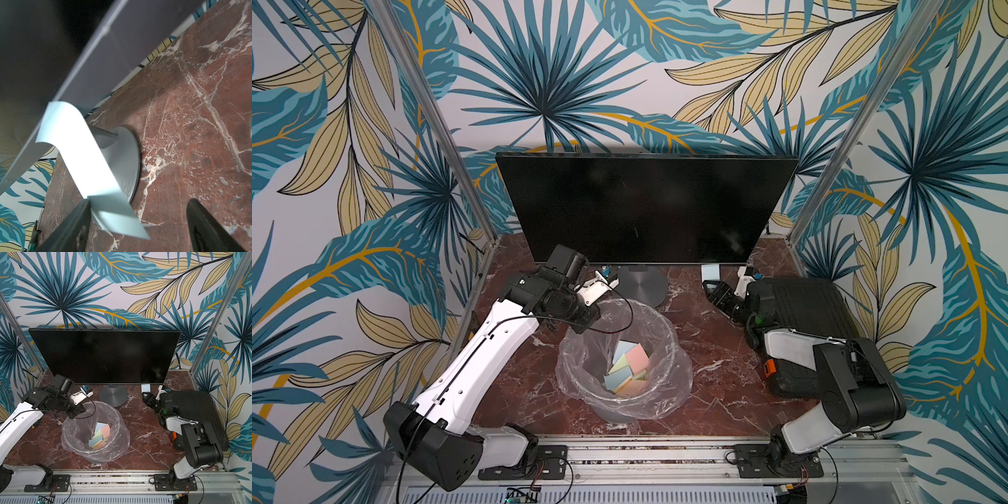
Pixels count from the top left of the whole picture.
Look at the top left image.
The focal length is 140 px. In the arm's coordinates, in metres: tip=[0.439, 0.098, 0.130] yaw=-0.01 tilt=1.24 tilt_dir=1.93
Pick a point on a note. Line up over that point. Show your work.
Note: pixel (83, 158)
Spot straight below the gripper: (138, 205)
Offset right in the picture ≈ 0.003 m
Offset up in the picture ≈ 0.018 m
Picture right, in the arm's axes = (cos(yaw), sin(yaw)) = (cos(-0.01), sin(-0.01)) = (1.000, -0.010)
Picture up, in the arm's axes = (-sin(yaw), cos(yaw)) = (0.010, 1.000)
Move = offset right * picture right + offset up * picture up = 0.003 * (1.000, -0.010) + 0.018 * (0.010, 1.000) = (0.003, 0.018) m
New position = tip + move = (0.439, 0.098) + (0.003, 0.018) = (0.442, 0.116) m
Distance to move = sqrt(0.003^2 + 0.018^2) = 0.018 m
Lined up to begin with (within 0.02 m)? 0.018 < 0.02, so yes
